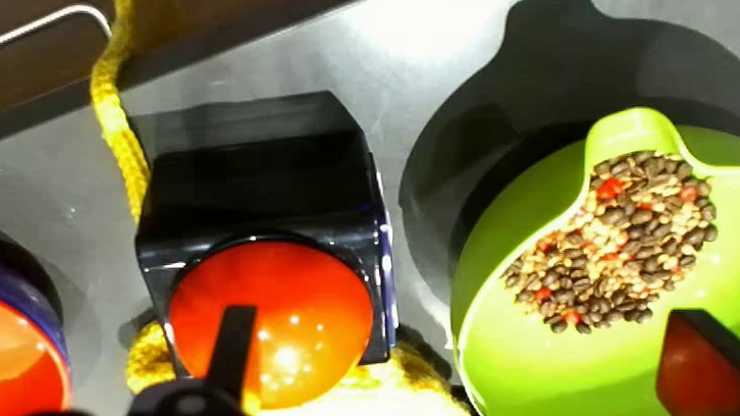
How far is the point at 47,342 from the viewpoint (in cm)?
36.7

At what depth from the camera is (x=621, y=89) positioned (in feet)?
1.26

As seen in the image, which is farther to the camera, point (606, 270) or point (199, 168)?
point (606, 270)

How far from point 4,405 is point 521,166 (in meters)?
0.33

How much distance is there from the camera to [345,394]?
0.41m

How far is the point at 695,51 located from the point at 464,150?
11.8cm

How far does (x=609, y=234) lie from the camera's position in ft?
1.36

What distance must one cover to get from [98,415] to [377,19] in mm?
312

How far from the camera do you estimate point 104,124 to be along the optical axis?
0.35 m

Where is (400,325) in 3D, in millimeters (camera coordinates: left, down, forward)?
(-18, 73, 458)

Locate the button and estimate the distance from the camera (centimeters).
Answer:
[324,323], 30.8 centimeters

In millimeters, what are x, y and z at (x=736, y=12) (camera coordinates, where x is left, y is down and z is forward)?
(-170, -91, 368)

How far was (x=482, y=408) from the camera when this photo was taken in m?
0.38

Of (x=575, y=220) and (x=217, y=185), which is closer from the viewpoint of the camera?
(x=217, y=185)

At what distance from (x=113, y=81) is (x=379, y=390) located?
0.21 meters

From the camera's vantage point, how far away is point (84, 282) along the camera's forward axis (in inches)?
16.16

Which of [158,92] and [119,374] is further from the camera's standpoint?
[119,374]

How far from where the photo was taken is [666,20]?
36.6cm
